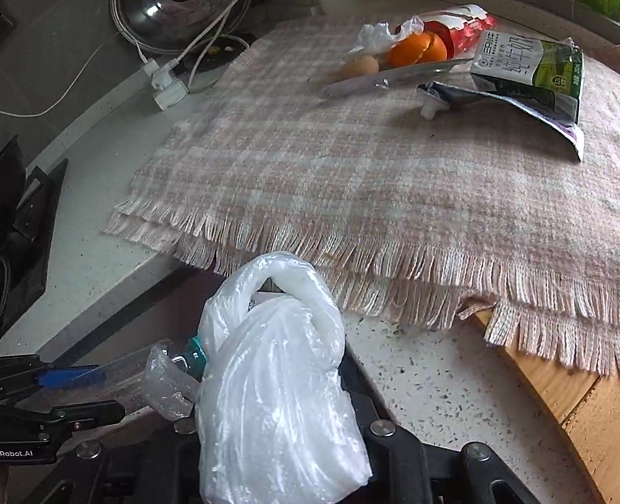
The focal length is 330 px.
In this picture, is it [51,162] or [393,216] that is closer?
[393,216]

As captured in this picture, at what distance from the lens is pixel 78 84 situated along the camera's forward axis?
51.9 centimetres

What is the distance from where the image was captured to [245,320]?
0.101 m

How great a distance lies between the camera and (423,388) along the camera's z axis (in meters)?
0.157

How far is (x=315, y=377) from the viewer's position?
0.085 metres

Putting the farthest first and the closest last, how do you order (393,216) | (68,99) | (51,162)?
(51,162) → (68,99) → (393,216)

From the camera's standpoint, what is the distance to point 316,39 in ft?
1.419

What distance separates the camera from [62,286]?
0.977 ft

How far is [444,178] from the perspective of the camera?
20.4 cm

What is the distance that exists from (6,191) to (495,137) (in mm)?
637

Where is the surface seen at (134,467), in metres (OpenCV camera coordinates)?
(-0.044, 0.054, 0.060)

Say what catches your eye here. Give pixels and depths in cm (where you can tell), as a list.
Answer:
- pouch (486, 97)
- green carton (529, 67)
- white plastic bag (281, 405): 7.4 cm
- wooden board (619, 421)
- plaid cloth (381, 168): 23.5 cm
- orange peel (418, 49): 27.7 cm

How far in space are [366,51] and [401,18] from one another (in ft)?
0.815

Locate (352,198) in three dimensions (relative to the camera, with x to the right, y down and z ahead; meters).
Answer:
(0.030, -0.038, 0.225)

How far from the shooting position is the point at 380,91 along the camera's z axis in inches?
12.02

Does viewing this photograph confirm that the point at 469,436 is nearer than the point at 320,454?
No

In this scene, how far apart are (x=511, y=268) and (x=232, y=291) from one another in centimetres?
14.9

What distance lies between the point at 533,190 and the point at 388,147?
11.8 centimetres
